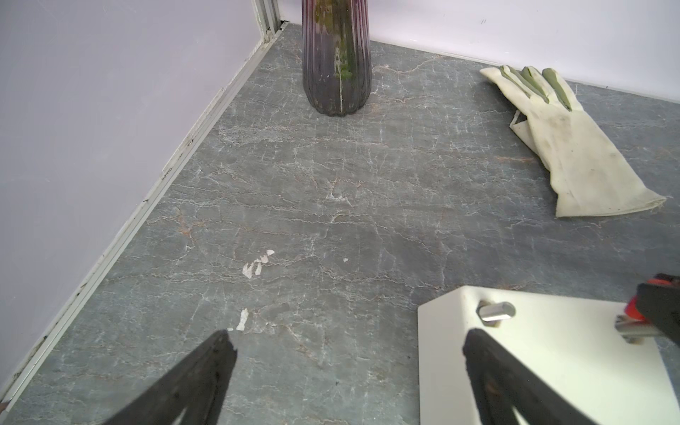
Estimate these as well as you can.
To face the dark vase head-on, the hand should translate 0.8 centimetres to the left and 12.1 centimetres up.
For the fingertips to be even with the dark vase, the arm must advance 29.2 centimetres.
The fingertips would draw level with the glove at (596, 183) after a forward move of 22.1 centimetres.
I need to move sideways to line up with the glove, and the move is 32.1 centimetres to the right.
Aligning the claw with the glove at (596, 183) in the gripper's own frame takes 32.1 centimetres to the right and 2.1 centimetres down.
